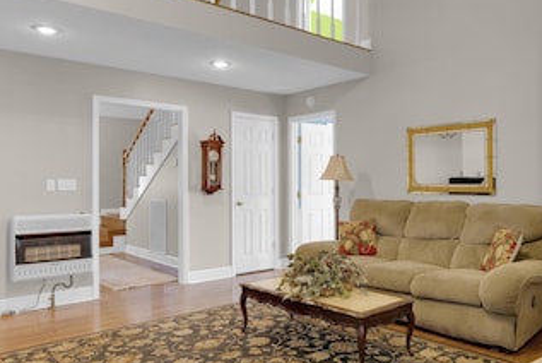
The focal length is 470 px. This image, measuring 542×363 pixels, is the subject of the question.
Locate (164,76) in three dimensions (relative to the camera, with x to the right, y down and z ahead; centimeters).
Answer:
(-119, -122, 579)

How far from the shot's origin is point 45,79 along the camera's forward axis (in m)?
5.10

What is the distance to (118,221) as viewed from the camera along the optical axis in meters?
9.17

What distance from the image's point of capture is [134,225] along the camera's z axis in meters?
8.44

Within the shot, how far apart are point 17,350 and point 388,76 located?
4314mm

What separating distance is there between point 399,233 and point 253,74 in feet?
8.14

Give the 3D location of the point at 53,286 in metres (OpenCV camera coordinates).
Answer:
(-2.12, 1.06, 5.09)

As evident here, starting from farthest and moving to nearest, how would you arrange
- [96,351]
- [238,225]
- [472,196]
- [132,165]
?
[132,165], [238,225], [472,196], [96,351]

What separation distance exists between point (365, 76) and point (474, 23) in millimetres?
1459

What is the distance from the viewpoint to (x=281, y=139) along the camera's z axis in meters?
6.86

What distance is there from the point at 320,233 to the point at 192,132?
2381 mm

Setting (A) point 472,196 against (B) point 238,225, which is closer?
(A) point 472,196

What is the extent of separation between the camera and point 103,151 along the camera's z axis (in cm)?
992

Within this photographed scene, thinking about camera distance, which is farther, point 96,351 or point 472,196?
point 472,196

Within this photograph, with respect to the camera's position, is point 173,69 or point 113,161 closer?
point 173,69

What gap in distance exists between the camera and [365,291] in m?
3.39

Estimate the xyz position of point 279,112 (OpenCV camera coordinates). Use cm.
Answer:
(17, -99, 684)

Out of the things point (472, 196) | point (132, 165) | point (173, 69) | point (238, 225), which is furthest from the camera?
point (132, 165)

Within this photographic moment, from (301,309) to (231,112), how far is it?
3636 mm

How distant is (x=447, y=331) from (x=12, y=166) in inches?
168

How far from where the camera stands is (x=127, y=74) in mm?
5555

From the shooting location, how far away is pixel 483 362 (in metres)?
2.99

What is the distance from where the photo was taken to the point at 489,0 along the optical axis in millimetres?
4287
